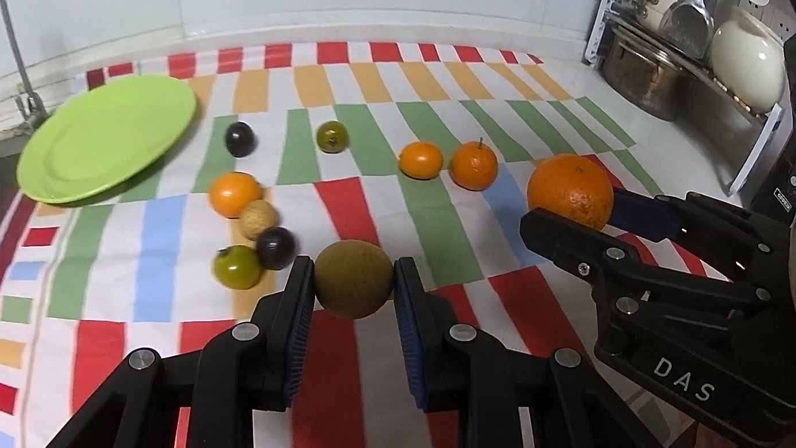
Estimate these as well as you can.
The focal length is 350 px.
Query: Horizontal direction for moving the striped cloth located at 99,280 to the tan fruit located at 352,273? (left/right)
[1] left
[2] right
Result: 2
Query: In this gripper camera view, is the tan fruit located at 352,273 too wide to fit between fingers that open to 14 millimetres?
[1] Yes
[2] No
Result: 1
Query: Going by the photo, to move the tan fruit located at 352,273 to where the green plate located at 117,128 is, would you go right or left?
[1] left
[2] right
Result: 1
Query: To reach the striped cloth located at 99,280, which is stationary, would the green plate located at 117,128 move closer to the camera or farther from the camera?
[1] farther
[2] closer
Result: 2
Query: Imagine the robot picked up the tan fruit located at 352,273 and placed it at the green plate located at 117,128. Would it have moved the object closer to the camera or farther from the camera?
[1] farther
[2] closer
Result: 1
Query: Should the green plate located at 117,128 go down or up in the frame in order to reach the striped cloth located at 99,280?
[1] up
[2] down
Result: 2
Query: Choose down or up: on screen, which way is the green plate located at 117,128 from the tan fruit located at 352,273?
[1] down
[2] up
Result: 2
